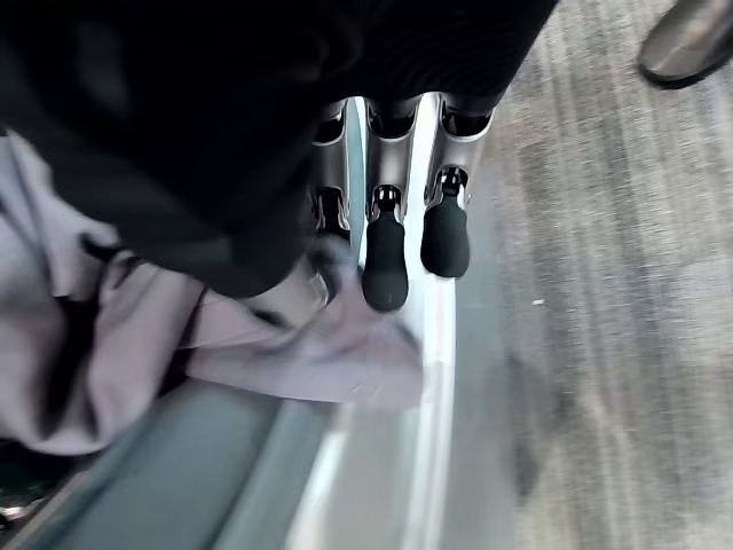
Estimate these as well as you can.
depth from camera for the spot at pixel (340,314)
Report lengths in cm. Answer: 13.1 cm.
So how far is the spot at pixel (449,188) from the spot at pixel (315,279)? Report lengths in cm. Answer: 5.6 cm.
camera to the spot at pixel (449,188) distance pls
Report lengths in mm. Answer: 125 mm.
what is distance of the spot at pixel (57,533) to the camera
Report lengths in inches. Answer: 3.3 in.
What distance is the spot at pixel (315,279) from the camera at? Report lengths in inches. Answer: 4.6 in.
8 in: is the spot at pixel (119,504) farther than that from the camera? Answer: Nope.
